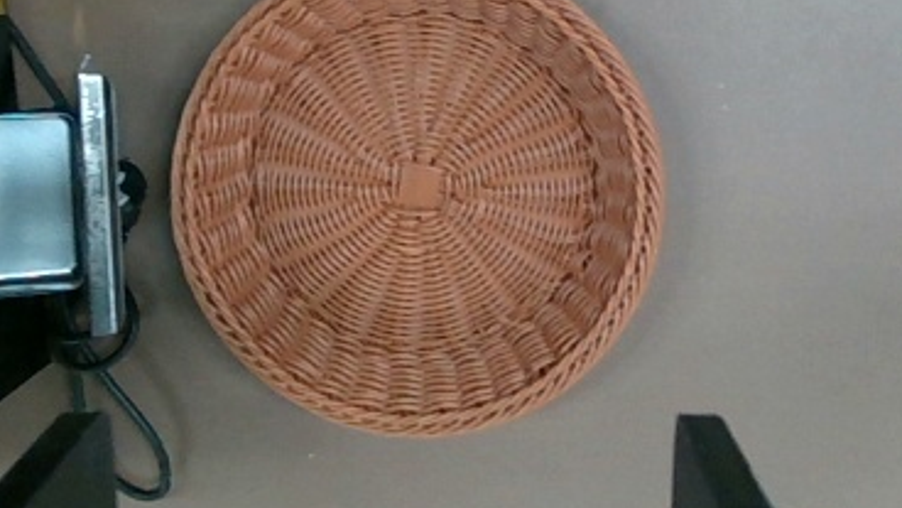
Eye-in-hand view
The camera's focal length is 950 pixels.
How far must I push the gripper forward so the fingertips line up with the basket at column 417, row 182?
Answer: 43.1 cm forward.
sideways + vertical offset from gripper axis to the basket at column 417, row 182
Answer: 2.0 cm left, 5.8 cm down.
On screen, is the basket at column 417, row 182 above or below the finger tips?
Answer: Above.
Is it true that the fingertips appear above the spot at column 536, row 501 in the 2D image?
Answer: Yes.
